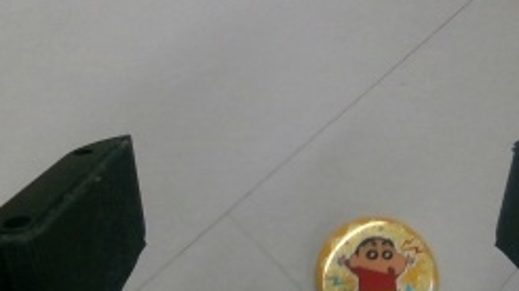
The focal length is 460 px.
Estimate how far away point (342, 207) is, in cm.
17.9
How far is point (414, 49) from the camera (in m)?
0.206
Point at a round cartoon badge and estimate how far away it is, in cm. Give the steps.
Location: (376, 268)
Edge pixels: (317, 278), (437, 278)
Apparent size = 437 - 317 = 120 px
Real size ~ 4.3 cm
Depth = focal length * real size / apparent size = 460 * 4.3 / 120 = 16.5 cm
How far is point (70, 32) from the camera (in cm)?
20.7
